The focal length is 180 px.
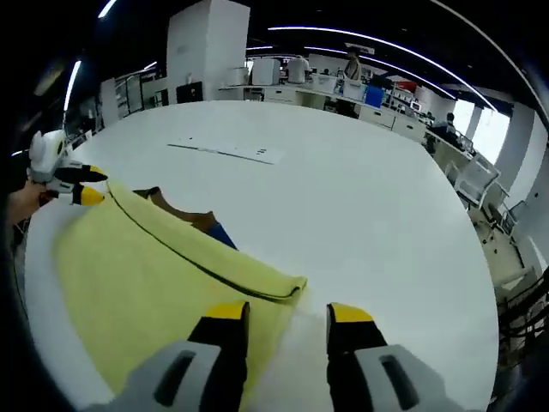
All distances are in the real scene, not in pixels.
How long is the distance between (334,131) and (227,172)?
14.19 inches

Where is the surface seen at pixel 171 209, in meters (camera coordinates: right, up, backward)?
(-0.140, 0.013, -0.192)

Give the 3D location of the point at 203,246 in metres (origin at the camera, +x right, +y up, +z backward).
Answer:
(-0.075, -0.025, -0.155)

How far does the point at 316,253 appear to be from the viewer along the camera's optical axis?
0.171m

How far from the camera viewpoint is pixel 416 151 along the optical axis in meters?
0.495

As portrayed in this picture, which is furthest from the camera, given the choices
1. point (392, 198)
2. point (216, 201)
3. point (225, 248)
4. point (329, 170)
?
point (329, 170)

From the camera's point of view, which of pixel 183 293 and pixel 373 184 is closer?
pixel 183 293

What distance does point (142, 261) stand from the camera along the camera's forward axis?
13.7 cm

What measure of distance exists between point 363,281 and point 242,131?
417mm

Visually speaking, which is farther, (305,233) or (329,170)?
(329,170)

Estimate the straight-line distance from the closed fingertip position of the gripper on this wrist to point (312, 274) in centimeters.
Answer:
3.1

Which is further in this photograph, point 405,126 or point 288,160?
point 405,126

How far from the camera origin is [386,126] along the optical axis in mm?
1571

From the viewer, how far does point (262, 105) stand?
0.695 metres

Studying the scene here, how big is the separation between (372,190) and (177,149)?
0.397 metres

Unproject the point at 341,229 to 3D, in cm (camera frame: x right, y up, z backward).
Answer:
(6.5, -1.1, -19.6)

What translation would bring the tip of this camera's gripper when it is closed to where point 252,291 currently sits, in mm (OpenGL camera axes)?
(-36, -2, -6)

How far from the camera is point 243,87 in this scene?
6.007 feet

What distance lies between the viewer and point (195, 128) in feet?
1.429

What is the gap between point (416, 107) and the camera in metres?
2.841

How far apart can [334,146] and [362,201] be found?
0.197 metres

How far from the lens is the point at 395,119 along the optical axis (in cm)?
147.8

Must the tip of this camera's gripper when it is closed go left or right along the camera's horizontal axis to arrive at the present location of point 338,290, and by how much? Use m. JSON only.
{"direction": "right", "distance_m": 0.036}

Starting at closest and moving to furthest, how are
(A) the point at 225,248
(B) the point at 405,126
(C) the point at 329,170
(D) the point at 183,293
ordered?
(D) the point at 183,293, (A) the point at 225,248, (C) the point at 329,170, (B) the point at 405,126

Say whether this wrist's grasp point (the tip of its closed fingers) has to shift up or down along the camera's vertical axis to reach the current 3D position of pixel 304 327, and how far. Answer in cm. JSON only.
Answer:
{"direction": "down", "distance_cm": 2.7}

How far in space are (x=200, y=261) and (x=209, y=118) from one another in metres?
0.578

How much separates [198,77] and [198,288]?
288.8 cm
